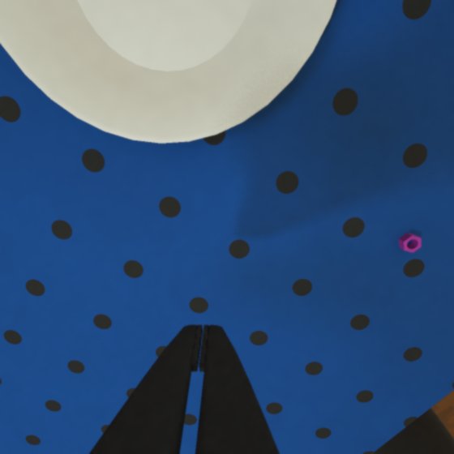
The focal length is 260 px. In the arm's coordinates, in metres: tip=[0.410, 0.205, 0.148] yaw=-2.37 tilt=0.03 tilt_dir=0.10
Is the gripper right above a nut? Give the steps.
Nut: at (413, 246)
Where the gripper would land: (212, 268)
Offset right in the picture ≈ 0.119 m
Offset up in the picture ≈ 0.019 m
Picture right, in the arm's axes = (cos(yaw), sin(yaw)) = (cos(-2.37), sin(-2.37)) = (-0.717, -0.697)
Picture up, in the arm's axes = (-sin(yaw), cos(yaw)) = (0.697, -0.717)
Move = offset right · picture right + offset up · picture up = 0.119 · (-0.717, -0.697) + 0.019 · (0.697, -0.717) = (-0.072, -0.097) m
Goal = tip + move = (0.410, 0.205) + (-0.072, -0.097) = (0.338, 0.108) m
Length of the move = √((-0.072)² + (-0.097)²) = 0.121 m
Lined up (within 0.02 m)? 0.121 ≥ 0.02, so no
